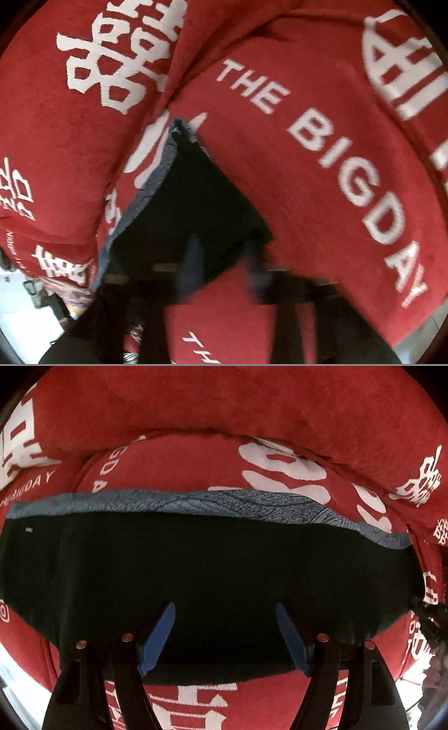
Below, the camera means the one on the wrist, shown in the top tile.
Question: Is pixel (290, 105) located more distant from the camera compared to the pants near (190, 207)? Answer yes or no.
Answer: no

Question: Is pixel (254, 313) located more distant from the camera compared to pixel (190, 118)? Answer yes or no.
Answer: no

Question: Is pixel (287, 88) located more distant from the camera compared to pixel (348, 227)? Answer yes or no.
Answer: yes

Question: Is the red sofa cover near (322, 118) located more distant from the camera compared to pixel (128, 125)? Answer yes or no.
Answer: no

